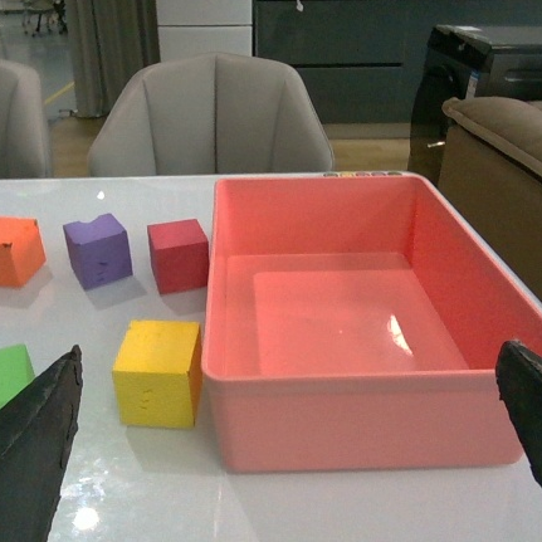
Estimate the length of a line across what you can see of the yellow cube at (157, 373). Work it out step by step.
Actual size ~ 8.4 cm
Opposite edges: (157, 321), (157, 425)
Apparent size = 425 - 321 = 104 px
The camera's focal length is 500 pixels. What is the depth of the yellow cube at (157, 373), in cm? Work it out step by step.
Depth = focal length * actual size / apparent size = 500 * 8.4 / 104 = 40.4 cm
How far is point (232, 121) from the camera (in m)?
1.04
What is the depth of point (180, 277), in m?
0.56
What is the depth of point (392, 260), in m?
0.62
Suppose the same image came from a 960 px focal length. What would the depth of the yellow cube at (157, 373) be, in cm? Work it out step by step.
Depth = focal length * actual size / apparent size = 960 * 8.4 / 104 = 77.5 cm
